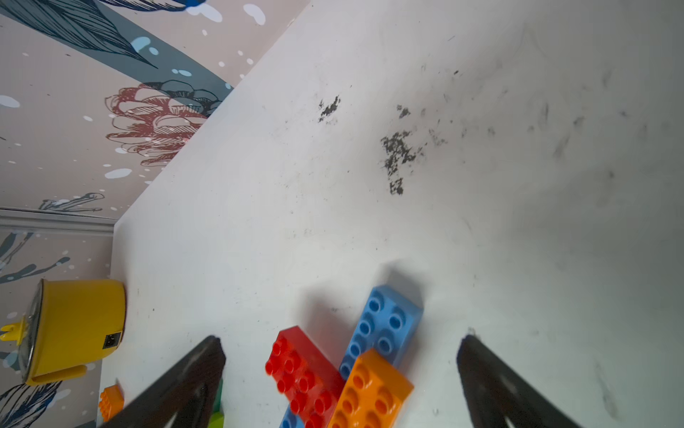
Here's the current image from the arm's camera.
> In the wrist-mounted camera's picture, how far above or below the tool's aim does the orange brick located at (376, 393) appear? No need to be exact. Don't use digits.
six centimetres down
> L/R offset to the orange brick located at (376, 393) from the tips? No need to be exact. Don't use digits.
two centimetres right
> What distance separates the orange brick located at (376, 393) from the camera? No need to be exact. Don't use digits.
thirteen centimetres
